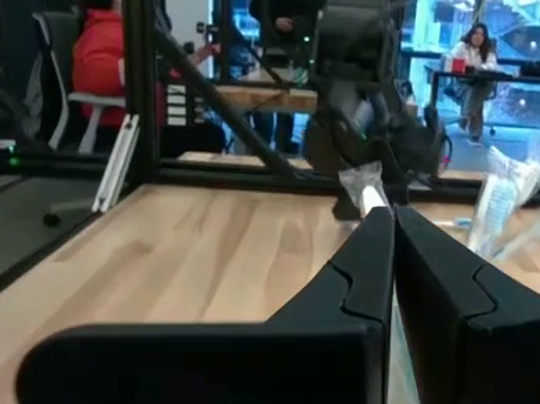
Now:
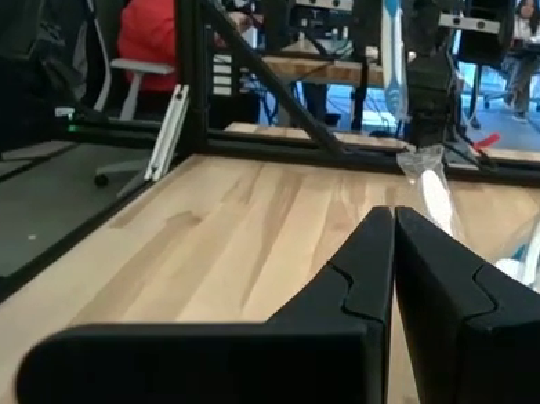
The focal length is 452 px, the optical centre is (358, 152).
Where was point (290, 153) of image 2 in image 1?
[244, 180]
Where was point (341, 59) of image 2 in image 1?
[297, 88]
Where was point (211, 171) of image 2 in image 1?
[163, 200]
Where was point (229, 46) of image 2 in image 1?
[183, 76]
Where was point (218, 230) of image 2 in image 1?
[169, 259]
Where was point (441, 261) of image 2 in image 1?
on the gripper
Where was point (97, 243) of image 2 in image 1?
[39, 277]
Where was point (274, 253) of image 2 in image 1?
[226, 278]
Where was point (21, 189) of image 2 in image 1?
out of view
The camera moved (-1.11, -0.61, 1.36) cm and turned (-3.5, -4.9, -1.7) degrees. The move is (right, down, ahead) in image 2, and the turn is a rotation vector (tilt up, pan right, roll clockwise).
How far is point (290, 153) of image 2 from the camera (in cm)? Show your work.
Match in image 1: (244, 180)
Lens distortion: small
Without the rotation = (244, 180) rotated by (3.5, 4.9, 1.7) degrees = (284, 149)
Disparity in x = 284 − 290 = -6 px, too small to triangulate
Depth ≈ 69.2 cm
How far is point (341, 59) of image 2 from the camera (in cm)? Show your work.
Match in image 1: (297, 88)
Lens distortion: small
Without the rotation = (297, 88) rotated by (3.5, 4.9, 1.7) degrees = (338, 59)
Disparity in x = 338 − 341 = -3 px, too small to triangulate
Depth ≈ 169.9 cm
